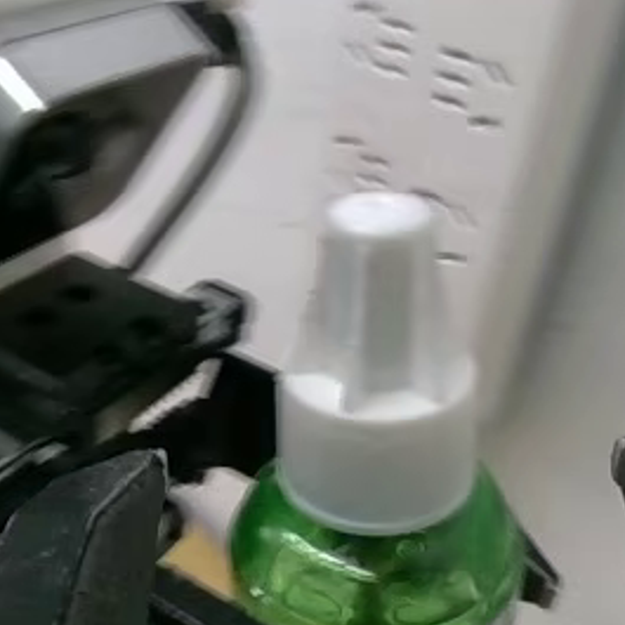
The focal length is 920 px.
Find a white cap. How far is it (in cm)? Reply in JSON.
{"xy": [376, 387], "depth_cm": 12.3}
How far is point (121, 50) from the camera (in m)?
0.123
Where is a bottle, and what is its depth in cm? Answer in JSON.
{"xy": [376, 545], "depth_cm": 12.7}
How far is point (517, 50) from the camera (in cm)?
23.4
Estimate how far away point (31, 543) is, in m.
0.076
